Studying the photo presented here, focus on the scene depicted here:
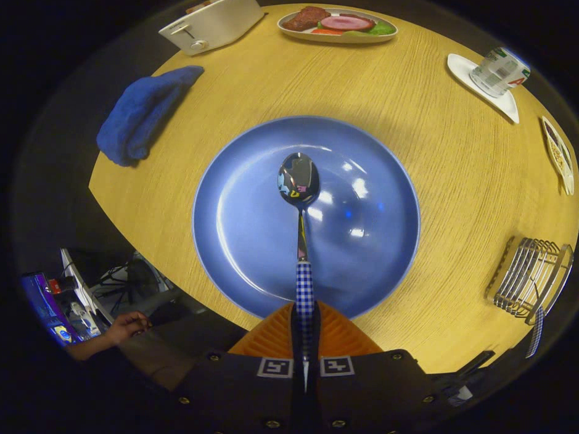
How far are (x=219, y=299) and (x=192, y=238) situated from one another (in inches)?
3.36

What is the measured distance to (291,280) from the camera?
178 millimetres

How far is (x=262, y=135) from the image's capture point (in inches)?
6.68

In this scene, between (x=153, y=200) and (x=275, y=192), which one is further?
(x=153, y=200)

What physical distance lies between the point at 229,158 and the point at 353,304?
0.186 meters

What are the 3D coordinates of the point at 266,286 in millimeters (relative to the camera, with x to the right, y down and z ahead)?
(-23, 76, 182)

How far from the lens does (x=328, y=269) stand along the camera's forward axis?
17.1 cm

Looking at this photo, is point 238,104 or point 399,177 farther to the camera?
point 238,104

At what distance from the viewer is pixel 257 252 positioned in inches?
7.35

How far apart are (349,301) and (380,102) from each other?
232mm

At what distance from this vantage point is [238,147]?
0.172 m

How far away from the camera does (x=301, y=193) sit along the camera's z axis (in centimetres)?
16.5

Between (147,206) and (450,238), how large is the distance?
0.373m

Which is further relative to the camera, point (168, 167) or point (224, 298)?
point (168, 167)

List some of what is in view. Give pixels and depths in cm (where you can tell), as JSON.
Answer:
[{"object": "white saucer", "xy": [465, 74]}, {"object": "round blue plate", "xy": [241, 242], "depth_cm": 18.9}, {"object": "white toaster", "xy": [213, 23]}, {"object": "spoon", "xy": [299, 180], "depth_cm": 16.6}, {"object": "small dish", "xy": [558, 153]}, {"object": "wire cutlery holder", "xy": [528, 276]}]

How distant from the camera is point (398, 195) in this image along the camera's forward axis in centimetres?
14.9

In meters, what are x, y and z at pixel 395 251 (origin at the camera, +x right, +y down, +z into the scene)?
(0.088, 0.033, 0.150)

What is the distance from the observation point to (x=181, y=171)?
22.1cm
